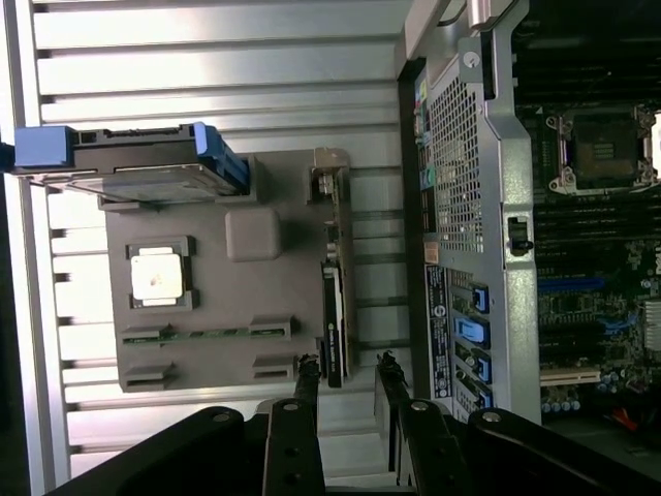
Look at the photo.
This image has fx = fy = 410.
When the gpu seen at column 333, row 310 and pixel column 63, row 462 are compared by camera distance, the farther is pixel column 63, row 462.
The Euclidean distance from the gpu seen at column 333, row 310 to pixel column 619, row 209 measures 11 inches.
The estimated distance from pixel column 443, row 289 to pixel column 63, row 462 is 15 inches.
